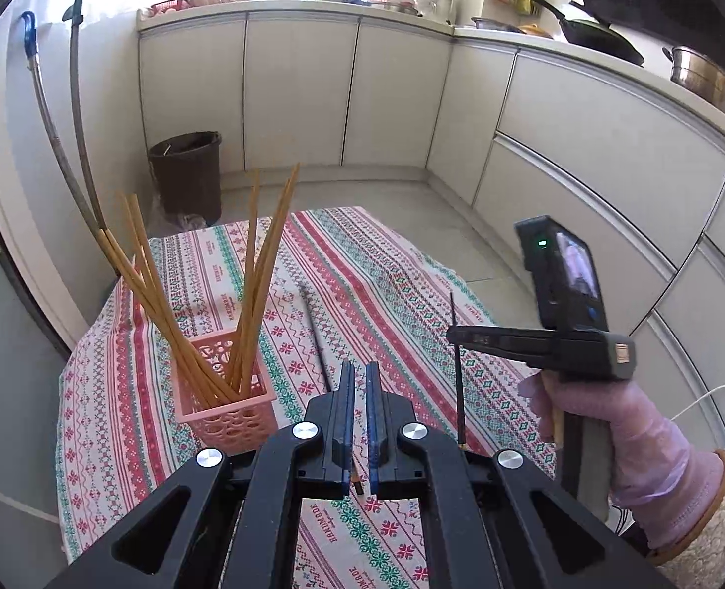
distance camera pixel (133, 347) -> ~309 mm
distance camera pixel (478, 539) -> ~40 mm
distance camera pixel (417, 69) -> ~965 mm
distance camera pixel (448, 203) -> ~1247 mm
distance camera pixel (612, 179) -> ~508 mm
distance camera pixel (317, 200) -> ~1144 mm
